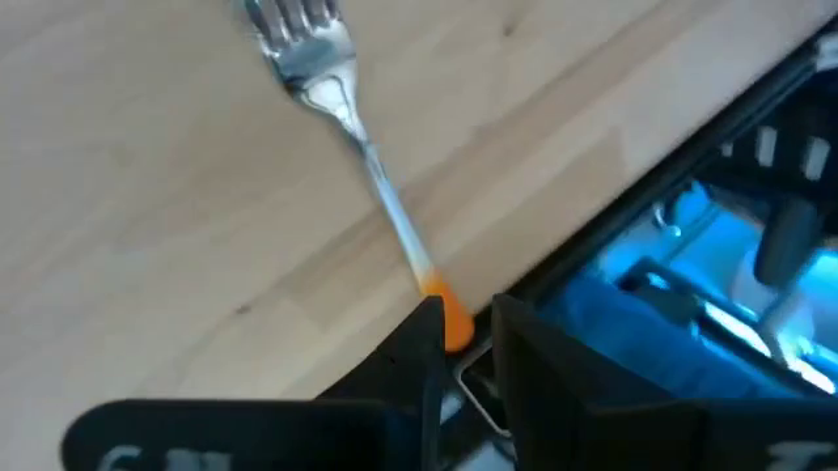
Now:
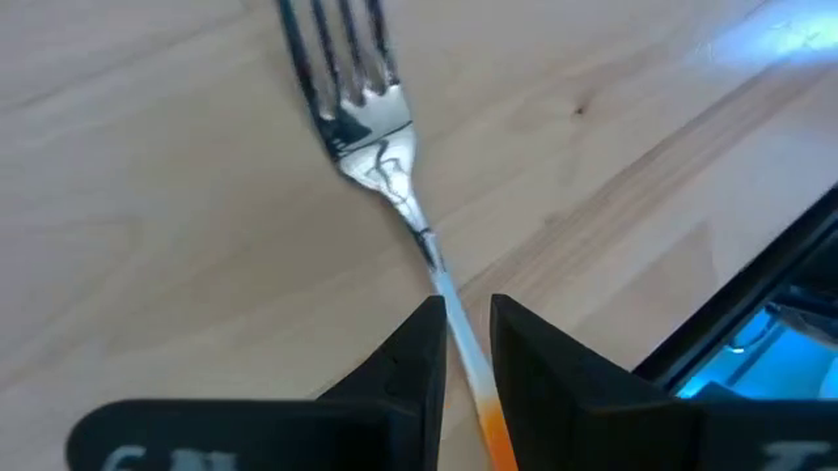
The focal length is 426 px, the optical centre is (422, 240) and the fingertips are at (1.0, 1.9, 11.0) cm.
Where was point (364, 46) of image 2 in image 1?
out of view
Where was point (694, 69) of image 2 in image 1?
out of view
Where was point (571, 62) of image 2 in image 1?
out of view
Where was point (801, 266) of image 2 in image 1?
[718, 151]
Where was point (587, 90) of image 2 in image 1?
[515, 13]
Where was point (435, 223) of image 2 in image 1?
[376, 137]
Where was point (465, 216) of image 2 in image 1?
[403, 130]
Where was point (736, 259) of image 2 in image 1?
[647, 155]
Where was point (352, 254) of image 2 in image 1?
[305, 167]
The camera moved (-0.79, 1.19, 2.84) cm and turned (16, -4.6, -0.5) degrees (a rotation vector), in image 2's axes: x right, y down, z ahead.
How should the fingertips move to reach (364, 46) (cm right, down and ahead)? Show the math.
In image 1: out of view, so can't triangulate
Estimated depth ≈ 11.0 cm
Right of the camera = (x - centre x) * depth / focal length = (364 - 422) * 11.0 / 426 = -1.5 cm
Down from the camera = (y - centre y) * depth / focal length = (46 - 240) * 11.0 / 426 = -5.0 cm
Offset = (right, down, depth) - fingertips = (-1.5, -5.0, 11.0) - (1.0, 1.9, 11.0) = (-2.5, -6.9, 0.0) cm
Between the fingers? no
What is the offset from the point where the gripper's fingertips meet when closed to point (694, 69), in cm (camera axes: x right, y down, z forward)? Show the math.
In image 1: out of view, so can't triangulate
Estimated depth ≈ 17.0 cm
Right of the camera ≈ 11.0 cm
Down from the camera ≈ -6.9 cm
Offset = (right, down, depth) - fingertips = (11.0, -6.9, 17.0) - (1.0, 1.9, 11.0) = (10.0, -8.8, 6.0) cm
Between the fingers? no
